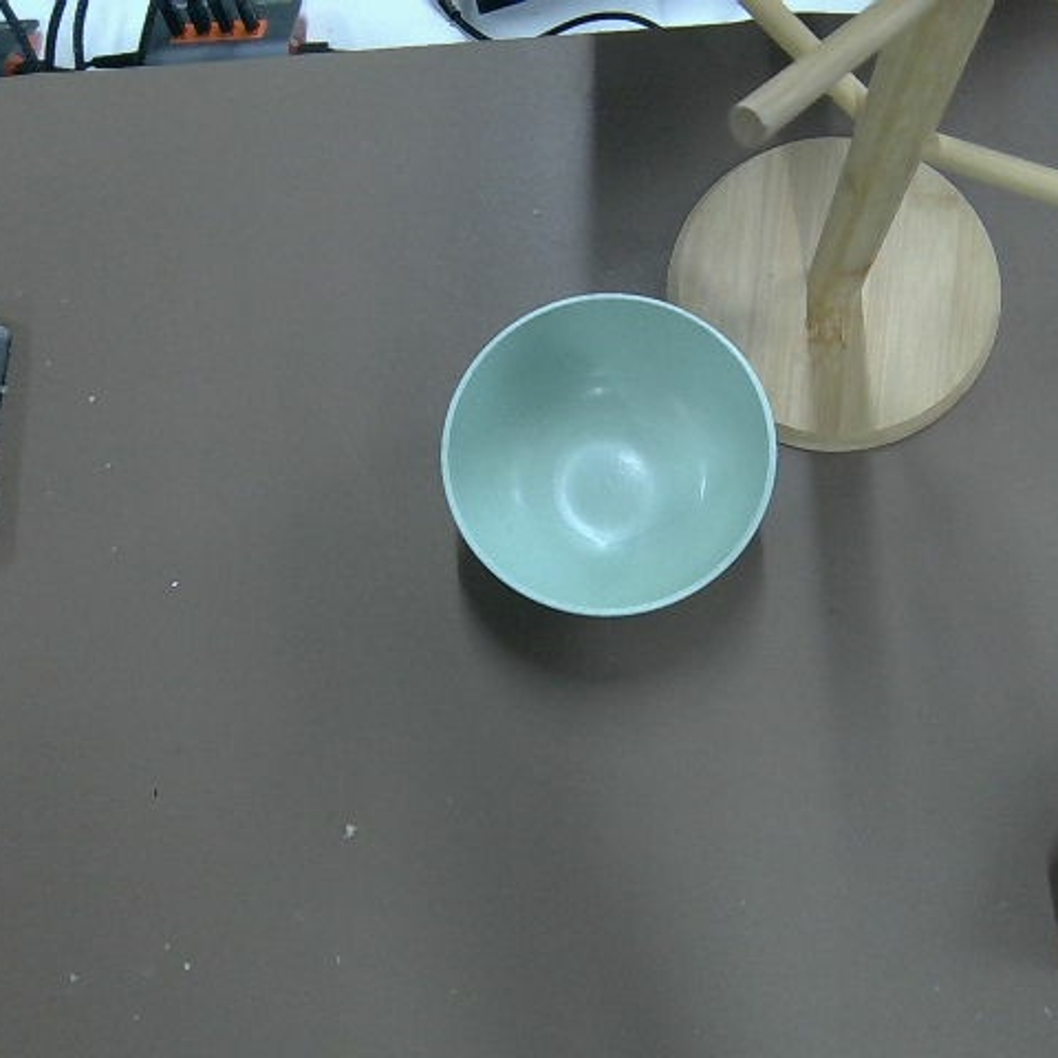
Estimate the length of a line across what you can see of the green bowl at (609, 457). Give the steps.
True span ~ 13.4 cm
Edges: (441, 455), (774, 455)
Apparent span = 774 - 441 = 333 px
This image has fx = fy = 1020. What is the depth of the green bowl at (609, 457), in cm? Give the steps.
Depth = focal length * true span / apparent span = 1020 * 13.4 / 333 = 41.0 cm
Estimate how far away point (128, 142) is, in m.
0.52
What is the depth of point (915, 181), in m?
0.47
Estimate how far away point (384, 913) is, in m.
0.43
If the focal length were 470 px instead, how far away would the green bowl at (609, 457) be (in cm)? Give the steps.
Depth = focal length * true span / apparent span = 470 * 13.4 / 333 = 18.9 cm
